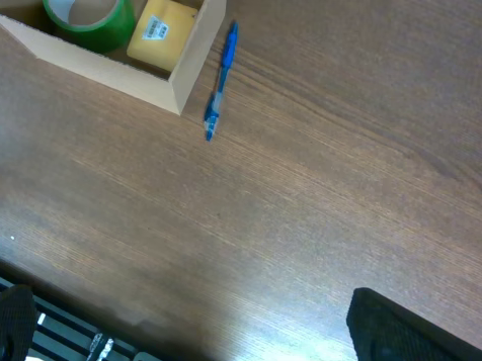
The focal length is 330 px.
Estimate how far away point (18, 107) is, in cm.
39.7
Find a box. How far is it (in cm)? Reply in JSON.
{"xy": [161, 87], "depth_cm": 31.1}
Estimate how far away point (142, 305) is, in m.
0.374
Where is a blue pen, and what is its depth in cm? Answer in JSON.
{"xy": [211, 119], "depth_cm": 38.0}
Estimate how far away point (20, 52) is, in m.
0.402
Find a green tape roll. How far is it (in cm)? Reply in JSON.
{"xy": [102, 35], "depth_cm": 36.4}
